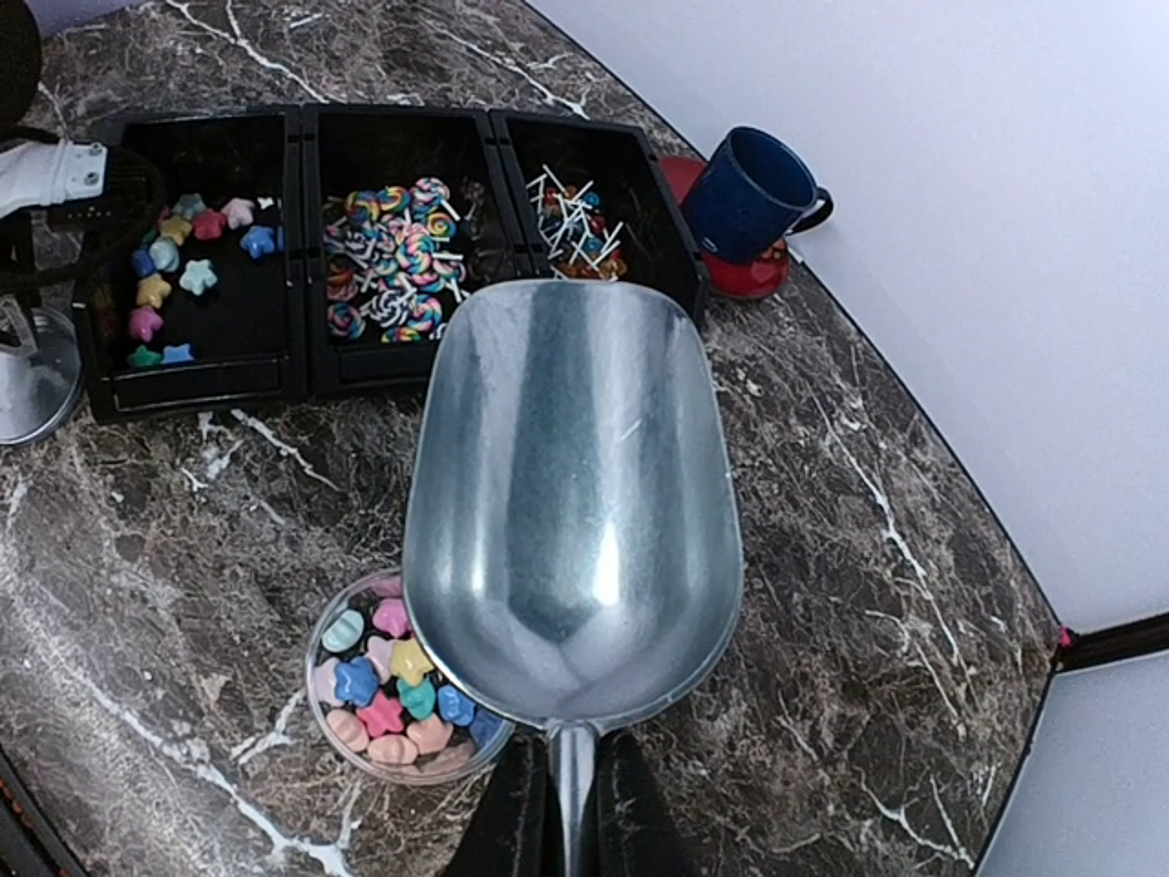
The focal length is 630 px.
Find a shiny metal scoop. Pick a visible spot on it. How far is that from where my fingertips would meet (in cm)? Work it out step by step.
Where the fingertips would meet: pixel (569, 756), depth ≈ 9.4 cm
Shiny metal scoop: pixel (574, 552), depth ≈ 11.4 cm
Forward = object depth - fingertip depth = 11.4 - 9.4 = 2.0 cm
Right of the fingertips ≈ 0.1 cm
Down from the fingertips ≈ -3.1 cm
Distance = √(forward² + right² + down²) = √(2.0² + 0.1² + (-3.1)²) = 3.7 cm
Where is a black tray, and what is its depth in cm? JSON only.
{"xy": [242, 329], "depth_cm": 33.3}
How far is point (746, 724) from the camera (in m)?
0.356
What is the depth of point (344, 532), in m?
0.317
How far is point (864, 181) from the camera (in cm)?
48.9
